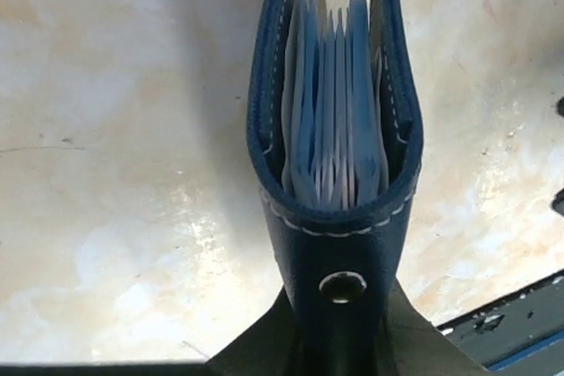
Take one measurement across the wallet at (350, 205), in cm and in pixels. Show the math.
Real size: about 1.9 cm
Edges: (264, 205), (409, 205)
Size in the image = 409 - 264 = 145 px
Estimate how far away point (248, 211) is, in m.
0.17
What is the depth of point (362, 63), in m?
0.09
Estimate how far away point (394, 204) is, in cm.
7.0
